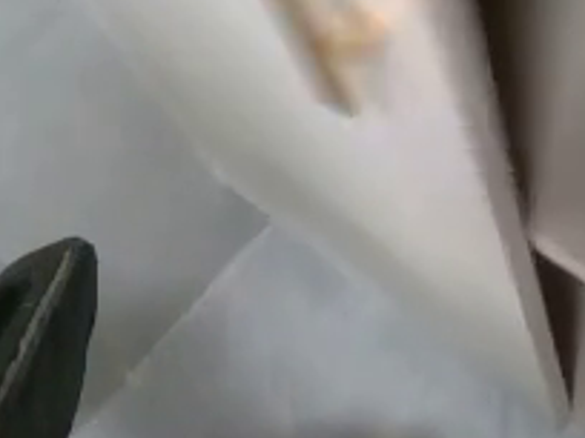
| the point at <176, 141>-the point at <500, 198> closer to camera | The point at <500, 198>. |
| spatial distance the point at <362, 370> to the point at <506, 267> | 18in. |
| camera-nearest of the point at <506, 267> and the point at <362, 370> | The point at <506, 267>. |
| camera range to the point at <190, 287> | 40in. |
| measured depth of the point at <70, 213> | 34in. |
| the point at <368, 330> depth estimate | 37in. |
